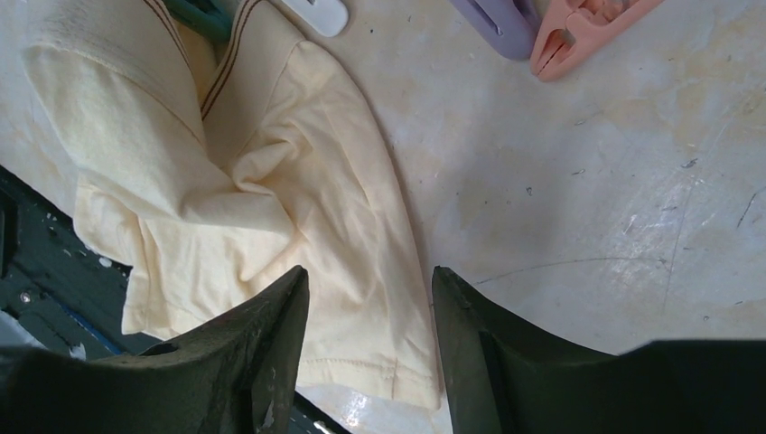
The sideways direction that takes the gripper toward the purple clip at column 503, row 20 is right.
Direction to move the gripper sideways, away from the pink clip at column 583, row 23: left.
